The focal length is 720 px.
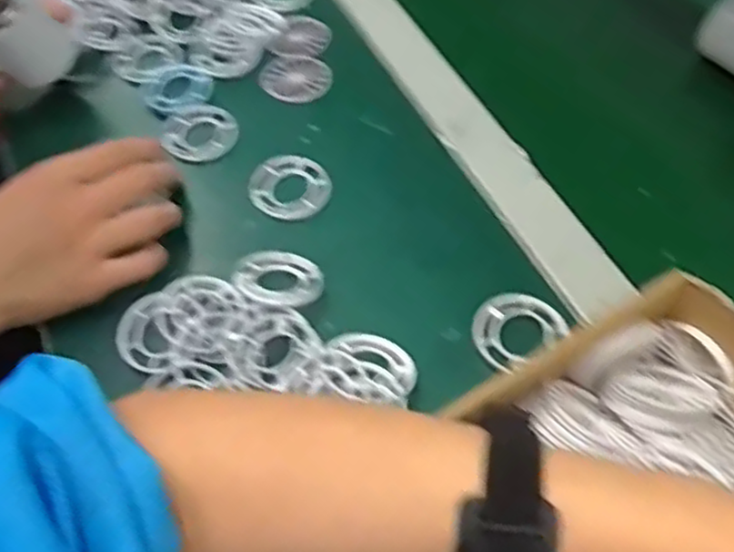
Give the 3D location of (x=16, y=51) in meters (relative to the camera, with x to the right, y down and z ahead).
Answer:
(-0.262, -0.168, 0.524)

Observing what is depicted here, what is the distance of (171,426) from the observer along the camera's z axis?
0.933 feet

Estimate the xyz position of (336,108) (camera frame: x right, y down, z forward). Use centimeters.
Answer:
(-2.3, -13.0, 55.5)

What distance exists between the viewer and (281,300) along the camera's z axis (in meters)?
0.428

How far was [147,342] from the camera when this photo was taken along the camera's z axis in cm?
43.6

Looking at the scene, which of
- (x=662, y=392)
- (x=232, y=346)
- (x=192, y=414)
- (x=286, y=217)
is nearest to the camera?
(x=192, y=414)

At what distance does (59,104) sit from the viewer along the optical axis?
22.44 inches

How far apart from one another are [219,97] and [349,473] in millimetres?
372

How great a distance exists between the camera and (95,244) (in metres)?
0.435

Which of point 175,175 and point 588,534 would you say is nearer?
point 588,534

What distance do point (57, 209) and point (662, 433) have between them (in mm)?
352

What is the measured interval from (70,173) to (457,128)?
279 millimetres

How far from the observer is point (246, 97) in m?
0.561

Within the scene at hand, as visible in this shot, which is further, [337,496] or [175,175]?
[175,175]

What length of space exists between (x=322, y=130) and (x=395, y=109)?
5.9cm

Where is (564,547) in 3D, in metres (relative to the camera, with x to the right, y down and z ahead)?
(0.068, 0.093, 0.257)

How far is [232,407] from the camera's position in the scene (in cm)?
29.3

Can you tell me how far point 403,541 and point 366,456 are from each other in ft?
0.107

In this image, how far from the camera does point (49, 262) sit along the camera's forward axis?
16.53 inches

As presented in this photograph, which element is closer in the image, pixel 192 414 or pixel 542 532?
pixel 542 532

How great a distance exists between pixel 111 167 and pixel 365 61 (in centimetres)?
22.9

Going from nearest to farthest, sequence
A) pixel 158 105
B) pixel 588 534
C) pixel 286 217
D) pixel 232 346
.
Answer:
pixel 588 534 → pixel 232 346 → pixel 286 217 → pixel 158 105

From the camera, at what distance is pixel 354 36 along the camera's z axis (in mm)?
595
